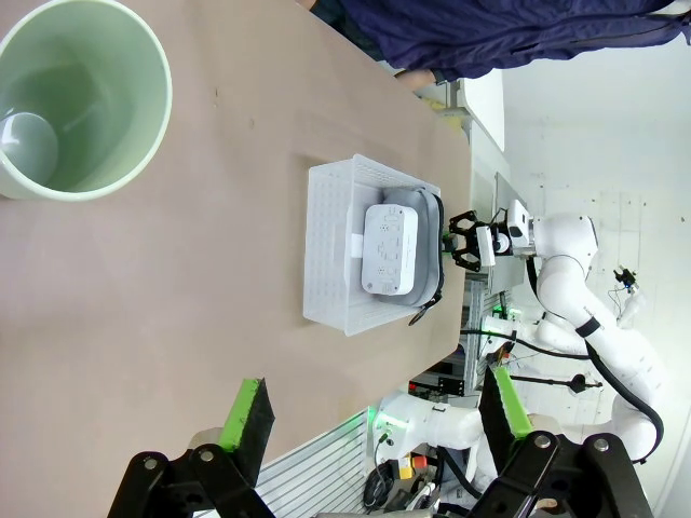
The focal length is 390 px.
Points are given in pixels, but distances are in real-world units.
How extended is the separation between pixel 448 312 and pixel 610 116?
9.871 ft

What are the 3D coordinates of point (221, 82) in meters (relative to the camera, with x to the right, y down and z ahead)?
(-0.135, -0.202, 0.352)

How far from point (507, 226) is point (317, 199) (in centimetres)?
39.6

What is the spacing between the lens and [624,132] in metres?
2.649

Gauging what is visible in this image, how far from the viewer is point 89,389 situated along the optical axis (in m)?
0.265

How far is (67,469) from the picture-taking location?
239 mm

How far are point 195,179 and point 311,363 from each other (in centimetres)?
29.4

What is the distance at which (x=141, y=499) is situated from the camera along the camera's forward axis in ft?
0.270

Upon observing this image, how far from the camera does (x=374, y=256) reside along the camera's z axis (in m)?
0.597

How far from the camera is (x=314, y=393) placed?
541 mm

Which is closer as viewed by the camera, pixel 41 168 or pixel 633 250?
pixel 41 168

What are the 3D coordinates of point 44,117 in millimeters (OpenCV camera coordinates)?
(-230, -121, 208)

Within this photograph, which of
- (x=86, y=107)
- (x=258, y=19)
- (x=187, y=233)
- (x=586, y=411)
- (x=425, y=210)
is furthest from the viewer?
(x=586, y=411)

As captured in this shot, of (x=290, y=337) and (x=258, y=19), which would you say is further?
(x=290, y=337)

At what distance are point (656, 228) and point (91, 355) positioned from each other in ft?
12.231

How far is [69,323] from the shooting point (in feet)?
0.823

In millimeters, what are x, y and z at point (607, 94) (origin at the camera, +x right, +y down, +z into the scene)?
(2226, -1616, 2645)

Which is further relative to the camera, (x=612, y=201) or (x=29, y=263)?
(x=612, y=201)

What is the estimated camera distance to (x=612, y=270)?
2.927 m

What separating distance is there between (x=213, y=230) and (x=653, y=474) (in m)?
4.408

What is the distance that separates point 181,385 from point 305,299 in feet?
0.652

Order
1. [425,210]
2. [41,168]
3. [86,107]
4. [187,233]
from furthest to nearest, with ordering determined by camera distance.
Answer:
[425,210] > [187,233] > [41,168] > [86,107]

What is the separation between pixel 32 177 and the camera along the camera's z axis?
0.213 meters
